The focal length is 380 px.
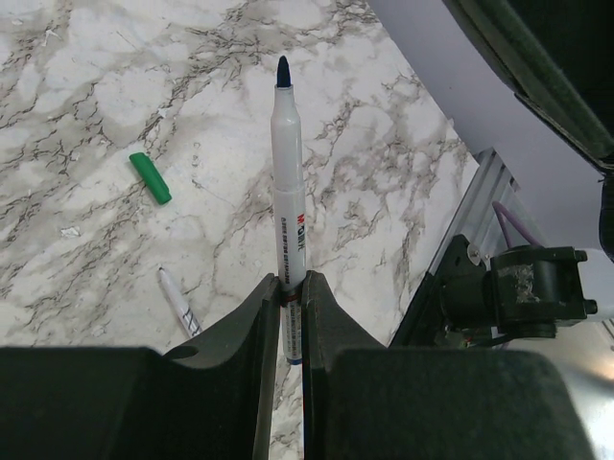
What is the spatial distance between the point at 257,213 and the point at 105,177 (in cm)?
12.4

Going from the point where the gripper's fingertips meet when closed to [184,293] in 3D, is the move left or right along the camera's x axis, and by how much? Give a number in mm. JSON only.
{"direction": "left", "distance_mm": 88}

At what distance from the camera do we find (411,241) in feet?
1.488

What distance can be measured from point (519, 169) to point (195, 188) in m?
0.546

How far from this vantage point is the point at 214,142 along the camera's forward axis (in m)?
0.331

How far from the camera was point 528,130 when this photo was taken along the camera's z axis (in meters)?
0.575

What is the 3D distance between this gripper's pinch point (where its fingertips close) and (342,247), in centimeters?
24.2

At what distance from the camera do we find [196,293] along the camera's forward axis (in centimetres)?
29.0

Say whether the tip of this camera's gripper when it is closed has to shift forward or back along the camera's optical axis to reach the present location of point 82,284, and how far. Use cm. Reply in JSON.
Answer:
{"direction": "forward", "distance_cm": 9.8}

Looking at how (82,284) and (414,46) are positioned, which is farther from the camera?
(414,46)

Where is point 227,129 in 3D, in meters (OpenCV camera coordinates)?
(-0.075, -0.096, 0.343)

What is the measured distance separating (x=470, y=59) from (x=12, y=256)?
58.6 centimetres

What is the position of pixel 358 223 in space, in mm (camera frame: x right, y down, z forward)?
(52, -12, 410)

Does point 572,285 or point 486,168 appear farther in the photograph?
point 486,168

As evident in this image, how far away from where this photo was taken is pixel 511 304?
1.168 ft

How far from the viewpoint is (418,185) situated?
491 millimetres

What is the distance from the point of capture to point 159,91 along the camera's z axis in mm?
313

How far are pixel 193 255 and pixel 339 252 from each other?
150 mm

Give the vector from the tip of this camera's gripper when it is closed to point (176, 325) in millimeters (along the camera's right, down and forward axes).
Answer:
(-92, 48, 126)

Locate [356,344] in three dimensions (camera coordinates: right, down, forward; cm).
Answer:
(1.0, 2.3, 7.9)

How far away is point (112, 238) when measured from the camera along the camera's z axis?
0.869 ft

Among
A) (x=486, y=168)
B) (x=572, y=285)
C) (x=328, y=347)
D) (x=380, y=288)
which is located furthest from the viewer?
(x=486, y=168)

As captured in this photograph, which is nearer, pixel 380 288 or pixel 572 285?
pixel 572 285

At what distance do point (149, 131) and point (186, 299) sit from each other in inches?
5.38

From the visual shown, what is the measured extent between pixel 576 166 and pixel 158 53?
59.7 centimetres

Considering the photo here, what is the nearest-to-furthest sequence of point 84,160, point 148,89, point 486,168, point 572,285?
point 84,160 → point 148,89 → point 572,285 → point 486,168

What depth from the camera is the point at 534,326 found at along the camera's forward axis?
1.135 ft
